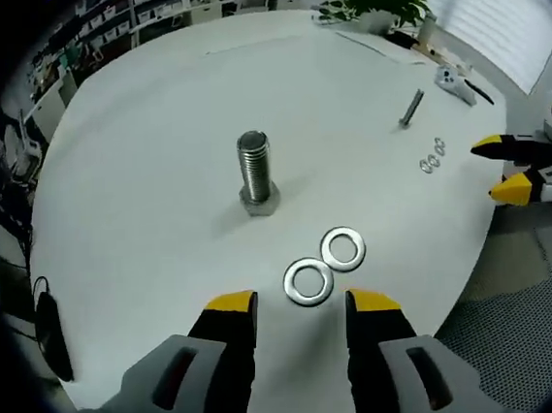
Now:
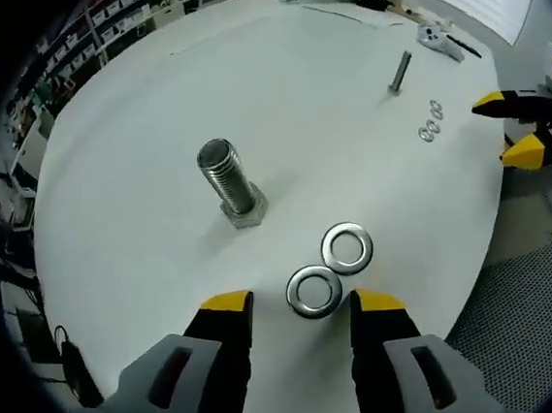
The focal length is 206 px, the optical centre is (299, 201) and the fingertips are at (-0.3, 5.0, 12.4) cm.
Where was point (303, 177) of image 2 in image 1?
[314, 183]
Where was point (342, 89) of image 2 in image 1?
[359, 115]
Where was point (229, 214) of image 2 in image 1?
[246, 200]
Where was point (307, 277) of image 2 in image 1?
[303, 267]
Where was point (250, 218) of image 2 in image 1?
[265, 207]
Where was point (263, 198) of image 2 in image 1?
[278, 193]
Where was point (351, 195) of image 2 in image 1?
[353, 205]
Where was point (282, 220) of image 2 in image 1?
[291, 215]
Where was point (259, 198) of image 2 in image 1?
[274, 192]
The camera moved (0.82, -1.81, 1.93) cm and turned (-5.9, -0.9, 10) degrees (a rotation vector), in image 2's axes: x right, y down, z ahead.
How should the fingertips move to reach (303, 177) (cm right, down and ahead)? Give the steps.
Same point in image 1: (314, 183)
Lens distortion: too large to triangulate
Depth ≈ 16.0 cm
Right of the camera = (x - centre x) × depth / focal length = (303 - 299) × 16.0 / 206 = 0.3 cm
Down from the camera = (y - centre y) × depth / focal length = (177 - 201) × 16.0 / 206 = -1.9 cm
Offset = (right, down, depth) - fingertips = (0.3, -1.9, 16.0) - (-0.3, 5.0, 12.4) = (0.6, -6.9, 3.6) cm
Is that point where the fingertips would close? no
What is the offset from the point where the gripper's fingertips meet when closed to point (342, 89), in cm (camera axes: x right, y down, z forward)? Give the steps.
Same point in image 1: (359, 115)
Lens distortion: too large to triangulate
Depth ≈ 20.8 cm
Right of the camera ≈ 5.0 cm
Down from the camera ≈ -12.9 cm
Offset = (right, down, depth) - fingertips = (5.0, -12.9, 20.8) - (-0.3, 5.0, 12.4) = (5.3, -17.9, 8.4) cm
Is that point where the fingertips would close? no
